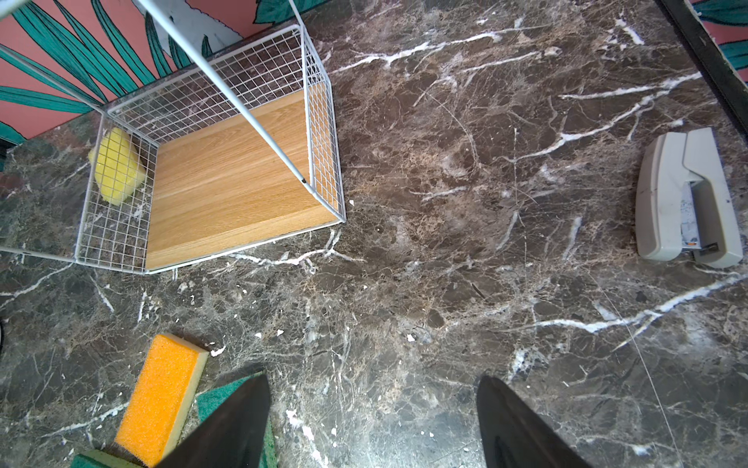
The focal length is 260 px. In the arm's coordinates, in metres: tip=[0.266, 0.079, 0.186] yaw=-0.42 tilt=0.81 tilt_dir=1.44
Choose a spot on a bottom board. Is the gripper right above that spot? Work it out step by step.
Bottom board: at (226, 174)
Where the gripper would land: (422, 352)
Offset right in the picture ≈ -0.257 m
Offset up in the picture ≈ 0.210 m
Picture right, in the arm's axes = (cos(yaw), sin(yaw)) = (cos(-0.42), sin(-0.42)) = (0.913, -0.408)
Picture up, in the arm's axes = (-sin(yaw), cos(yaw)) = (0.408, 0.913)
Move = offset right × picture right + offset up × picture up = -0.257 × (0.913, -0.408) + 0.210 × (0.408, 0.913) = (-0.149, 0.297) m
Goal = tip + move = (0.266, 0.079) + (-0.149, 0.297) = (0.117, 0.376) m
Length of the move = √((-0.149)² + 0.297²) = 0.332 m
Lined up (within 0.02 m)? 0.332 ≥ 0.02, so no
